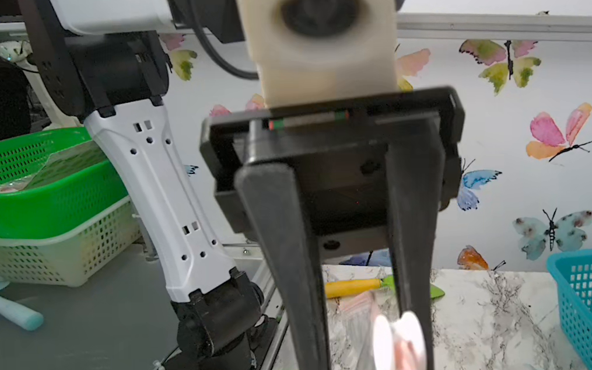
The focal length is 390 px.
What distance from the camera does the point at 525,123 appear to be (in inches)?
23.55

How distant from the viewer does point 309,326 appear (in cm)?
10.7

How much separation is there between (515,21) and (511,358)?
0.451 m

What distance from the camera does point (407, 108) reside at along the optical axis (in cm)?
13.8

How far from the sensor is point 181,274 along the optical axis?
1.440 feet

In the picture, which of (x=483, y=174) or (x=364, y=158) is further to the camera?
(x=483, y=174)

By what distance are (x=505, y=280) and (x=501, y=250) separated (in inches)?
3.49

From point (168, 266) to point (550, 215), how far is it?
62.5cm

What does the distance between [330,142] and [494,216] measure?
2.139ft

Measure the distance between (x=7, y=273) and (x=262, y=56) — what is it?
825 mm

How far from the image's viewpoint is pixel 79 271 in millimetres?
759

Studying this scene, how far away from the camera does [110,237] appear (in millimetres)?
815

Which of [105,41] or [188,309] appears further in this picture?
[188,309]

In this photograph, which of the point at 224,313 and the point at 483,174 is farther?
the point at 483,174

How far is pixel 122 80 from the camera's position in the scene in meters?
0.414

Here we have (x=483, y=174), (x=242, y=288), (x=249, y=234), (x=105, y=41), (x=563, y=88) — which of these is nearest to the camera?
(x=249, y=234)

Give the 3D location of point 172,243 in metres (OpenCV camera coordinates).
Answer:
(-0.119, 0.057, 0.439)

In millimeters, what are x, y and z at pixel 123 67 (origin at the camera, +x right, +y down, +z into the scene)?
(-146, -96, 411)

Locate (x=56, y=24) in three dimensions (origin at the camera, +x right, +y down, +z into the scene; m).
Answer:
(-0.183, -0.117, 0.385)

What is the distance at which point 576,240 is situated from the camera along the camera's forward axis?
639 millimetres

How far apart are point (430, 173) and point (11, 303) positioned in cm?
77.6

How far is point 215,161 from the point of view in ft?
0.481

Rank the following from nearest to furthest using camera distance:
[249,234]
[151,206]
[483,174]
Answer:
1. [249,234]
2. [151,206]
3. [483,174]
